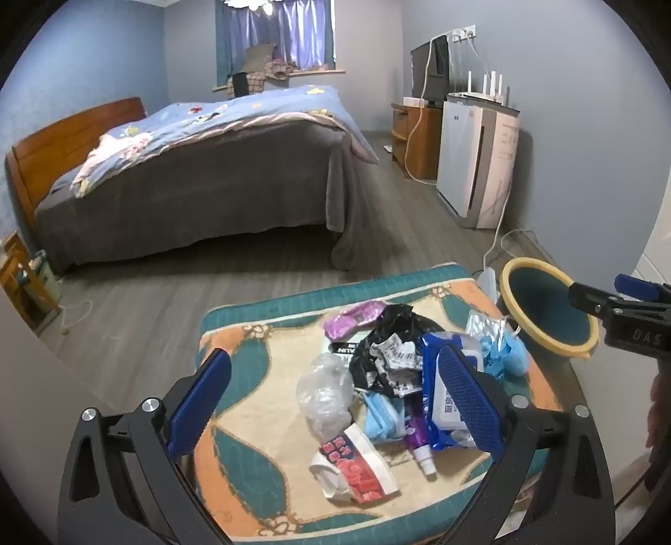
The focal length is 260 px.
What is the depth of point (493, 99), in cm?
78.3
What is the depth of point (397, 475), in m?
0.225
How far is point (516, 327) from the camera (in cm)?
35.8
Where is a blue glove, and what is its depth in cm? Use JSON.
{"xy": [508, 352], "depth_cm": 28.9}
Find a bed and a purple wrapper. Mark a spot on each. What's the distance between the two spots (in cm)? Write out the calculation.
Bed: pixel (201, 176), depth ≈ 72.5 cm
Purple wrapper: pixel (352, 318), depth ≈ 37.7 cm
Gap in the image plane ≈ 61.1 cm
Depth gap = 72.5 - 37.7 = 34.8 cm
Straight-line distance = sqrt(gap in the image plane^2 + depth gap^2) = sqrt(61.1^2 + 34.8^2) = 70.3 cm
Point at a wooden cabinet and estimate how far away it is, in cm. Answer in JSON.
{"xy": [414, 138], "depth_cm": 138.2}
